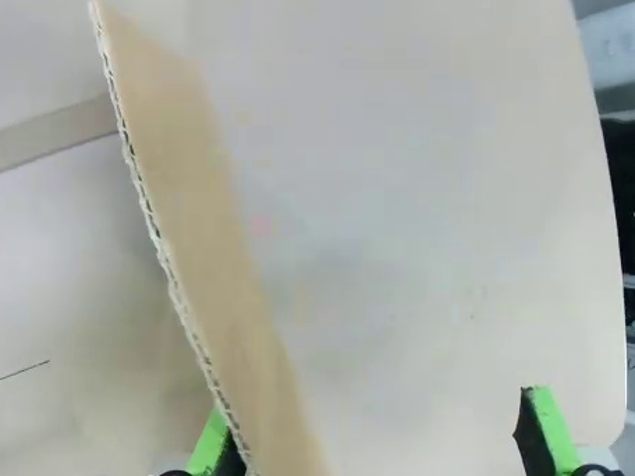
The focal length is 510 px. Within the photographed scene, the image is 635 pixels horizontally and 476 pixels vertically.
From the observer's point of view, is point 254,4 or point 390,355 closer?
point 254,4

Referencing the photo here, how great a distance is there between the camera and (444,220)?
39.4 centimetres

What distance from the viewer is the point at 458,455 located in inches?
16.49

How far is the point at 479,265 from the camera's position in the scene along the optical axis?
41.1cm

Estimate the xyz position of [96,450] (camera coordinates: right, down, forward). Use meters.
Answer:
(-0.154, 0.142, 0.303)

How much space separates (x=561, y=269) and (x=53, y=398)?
1.474 ft

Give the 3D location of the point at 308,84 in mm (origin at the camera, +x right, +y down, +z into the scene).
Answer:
(-8, -108, 345)

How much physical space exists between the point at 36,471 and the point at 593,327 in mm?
533

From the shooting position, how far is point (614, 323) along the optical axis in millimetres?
497

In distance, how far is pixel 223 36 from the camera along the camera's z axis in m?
0.320

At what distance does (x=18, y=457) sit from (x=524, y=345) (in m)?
0.433

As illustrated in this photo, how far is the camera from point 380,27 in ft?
1.189

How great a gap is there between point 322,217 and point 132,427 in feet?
0.647

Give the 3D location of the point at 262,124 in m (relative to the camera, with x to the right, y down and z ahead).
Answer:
(-0.038, -0.076, 0.335)

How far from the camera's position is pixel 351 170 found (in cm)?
36.1

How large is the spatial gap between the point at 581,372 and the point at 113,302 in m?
0.461

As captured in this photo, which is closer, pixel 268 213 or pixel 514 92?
pixel 268 213

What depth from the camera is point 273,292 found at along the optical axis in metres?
0.346

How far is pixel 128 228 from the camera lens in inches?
12.07

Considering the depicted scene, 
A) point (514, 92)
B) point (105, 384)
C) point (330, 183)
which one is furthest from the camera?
point (514, 92)

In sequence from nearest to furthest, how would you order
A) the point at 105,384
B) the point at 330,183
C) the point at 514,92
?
1. the point at 105,384
2. the point at 330,183
3. the point at 514,92

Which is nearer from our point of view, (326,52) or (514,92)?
(326,52)

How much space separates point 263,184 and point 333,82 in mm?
89
